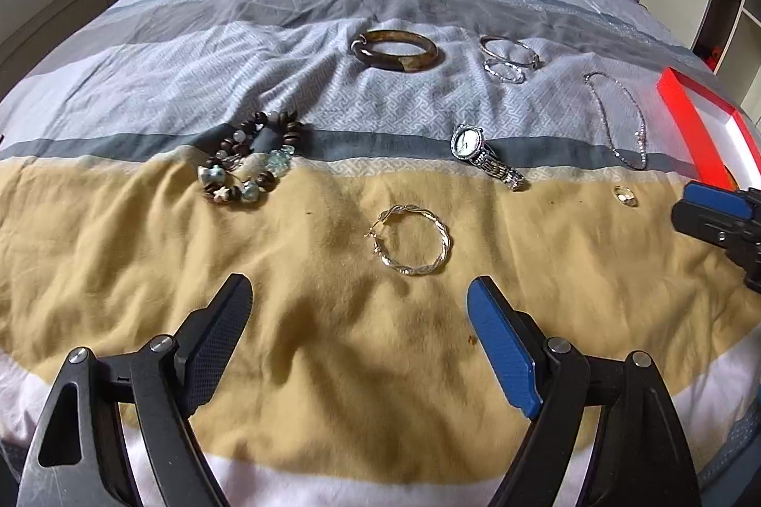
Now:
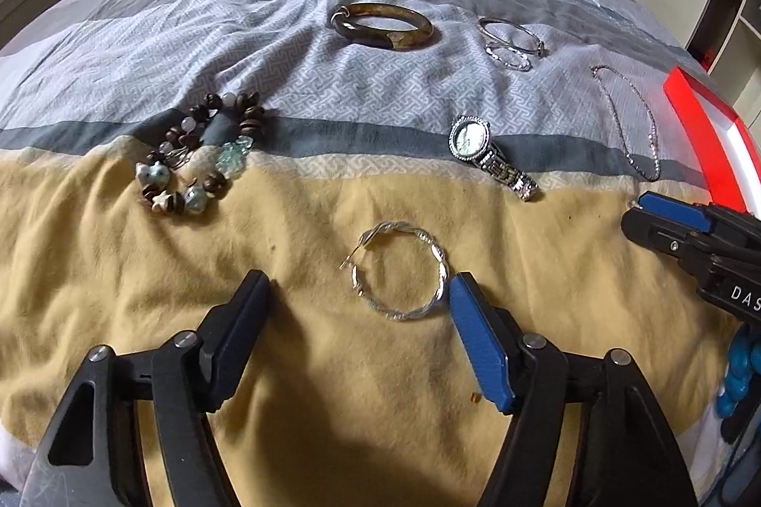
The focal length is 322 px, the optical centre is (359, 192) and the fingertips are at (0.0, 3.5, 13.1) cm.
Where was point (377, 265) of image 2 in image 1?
[393, 235]
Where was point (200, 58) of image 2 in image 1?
[243, 82]
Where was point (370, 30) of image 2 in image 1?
[384, 56]
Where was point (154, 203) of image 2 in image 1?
[216, 195]
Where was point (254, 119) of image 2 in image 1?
[295, 132]
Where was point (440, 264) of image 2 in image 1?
[443, 236]
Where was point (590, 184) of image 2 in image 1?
[574, 176]
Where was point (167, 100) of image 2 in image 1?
[218, 117]
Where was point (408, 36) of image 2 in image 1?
[416, 59]
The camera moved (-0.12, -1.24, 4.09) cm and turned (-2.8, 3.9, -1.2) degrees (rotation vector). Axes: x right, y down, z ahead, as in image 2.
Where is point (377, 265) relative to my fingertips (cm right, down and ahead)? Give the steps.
Same point in image 1: (393, 235)
Lens distortion: small
Corrected for the turn = (393, 235) rotated by (2.8, -3.9, 1.2) degrees = (370, 219)
Parallax in y = 219 - 265 = -46 px
Pixels from centre = 219 - 192 = 27 px
Depth = (focal length * move down - pixels from centre * move ahead) / parallax = (322 * (-1.24) - 27 * 4.09) / (-46) = (-399.28 - 110.43) / (-46) = -509.71 / (-46) = 11.1 cm
Right of the camera = (x - centre x) * depth / focal length = (377 - 359) * 11.1 / 322 = 0.6 cm
Down from the camera = (y - centre y) * depth / focal length = (265 - 192) * 11.1 / 322 = 2.5 cm
Offset = (right, down, depth) - fingertips = (0.6, 2.5, 11.1) - (0.0, 3.5, 13.1) = (0.6, -1.0, -2.0) cm
If I closed now, would that point be between the fingertips? maybe
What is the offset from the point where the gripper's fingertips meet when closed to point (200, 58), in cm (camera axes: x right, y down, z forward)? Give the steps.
Same point in image 1: (243, 82)
Lens distortion: too large to triangulate
Estimated depth: about 18.2 cm
Right of the camera: about -10.6 cm
Down from the camera: about -9.0 cm
Offset = (right, down, depth) - fingertips = (-10.6, -9.0, 18.2) - (0.0, 3.5, 13.1) = (-10.6, -12.5, 5.1) cm
If I closed now, would that point be between the fingertips? no
